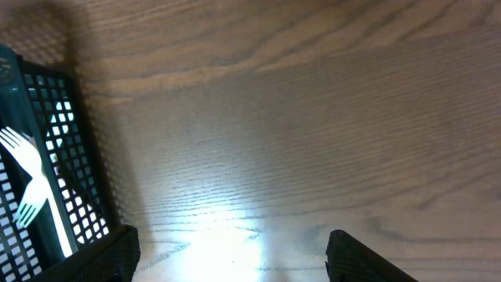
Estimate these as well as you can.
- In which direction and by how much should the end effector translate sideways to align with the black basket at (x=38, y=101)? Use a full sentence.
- The left/right displacement of the black basket at (x=38, y=101) relative to the tool tip is 178 millimeters left.
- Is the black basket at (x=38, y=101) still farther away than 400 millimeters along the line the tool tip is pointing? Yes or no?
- No.
